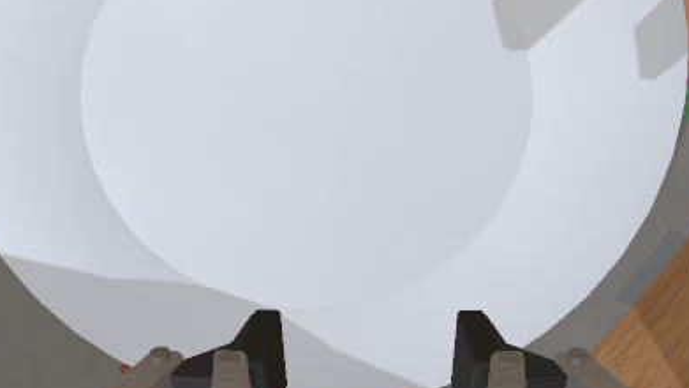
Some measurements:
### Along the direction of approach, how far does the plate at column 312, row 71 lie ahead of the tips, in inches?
2.1

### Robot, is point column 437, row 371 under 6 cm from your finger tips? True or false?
False

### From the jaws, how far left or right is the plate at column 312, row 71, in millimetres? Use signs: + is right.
-17

